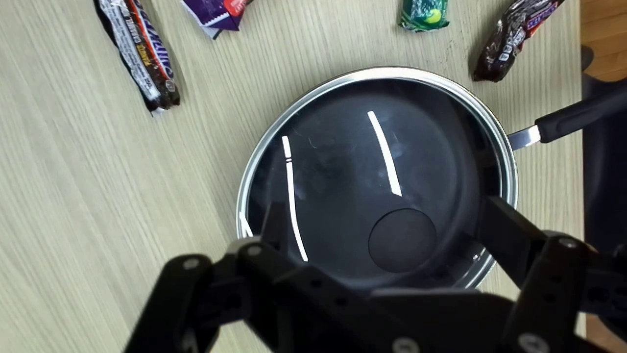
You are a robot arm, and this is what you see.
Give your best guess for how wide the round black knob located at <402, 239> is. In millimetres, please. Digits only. 58
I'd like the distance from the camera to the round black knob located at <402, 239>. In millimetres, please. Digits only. 293
